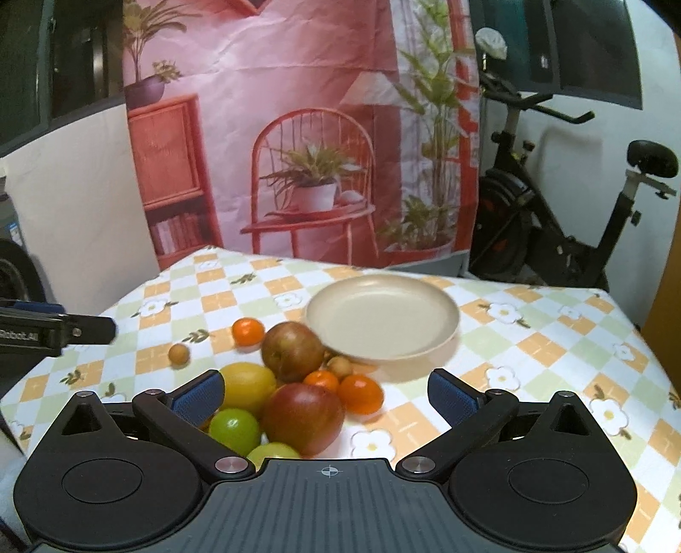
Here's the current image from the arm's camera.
Taking pixel (x=122, y=437) as the reference, how far behind it is pixel (x=297, y=377) in depth? (in cm)
25.3 centimeters.
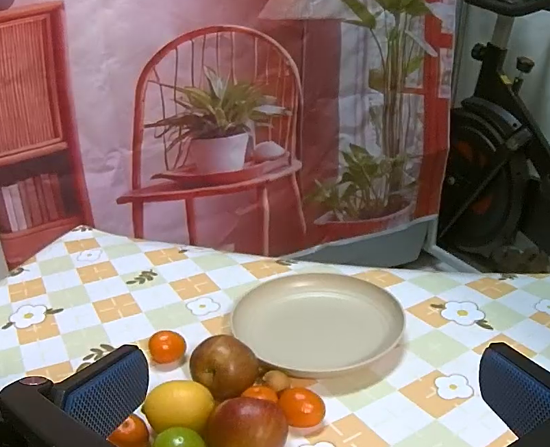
Taking pixel (x=544, y=328) as the reference, how far behind it is pixel (x=324, y=159) in depth? (in cm)
76.5 centimeters.
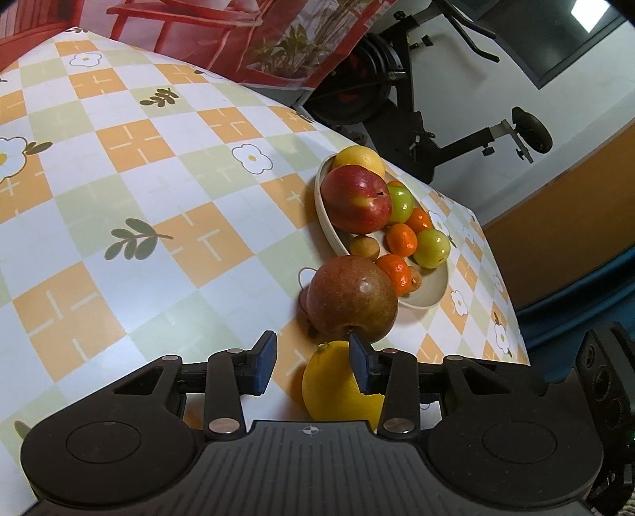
Taking pixel (x=91, y=138) as the reference, how far behind it is pixel (x=541, y=148) in depth? (in cm)
60.5 centimeters.
